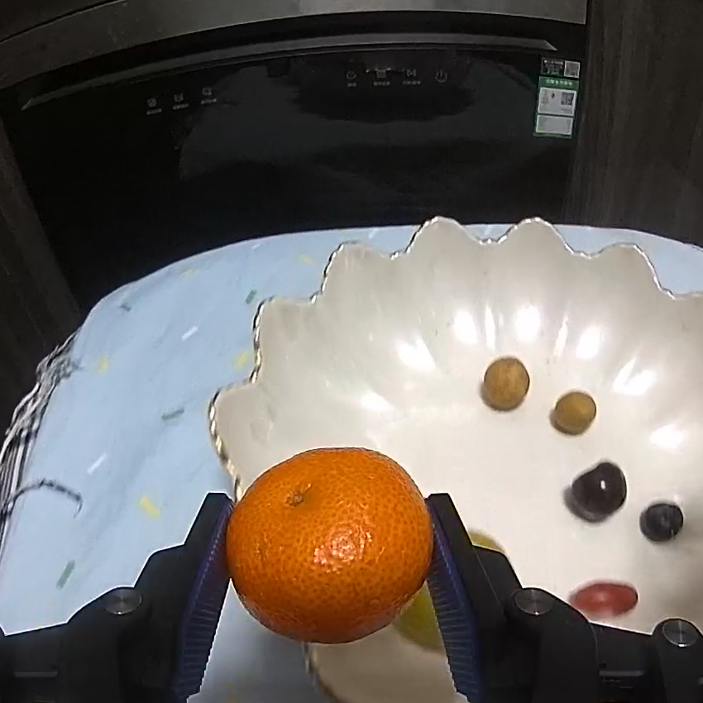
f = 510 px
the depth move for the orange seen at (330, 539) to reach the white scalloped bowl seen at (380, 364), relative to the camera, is farther
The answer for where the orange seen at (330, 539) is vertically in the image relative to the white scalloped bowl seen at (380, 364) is down.
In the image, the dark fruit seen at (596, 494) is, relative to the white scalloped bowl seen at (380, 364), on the right.
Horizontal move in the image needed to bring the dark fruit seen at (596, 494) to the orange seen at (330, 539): left.
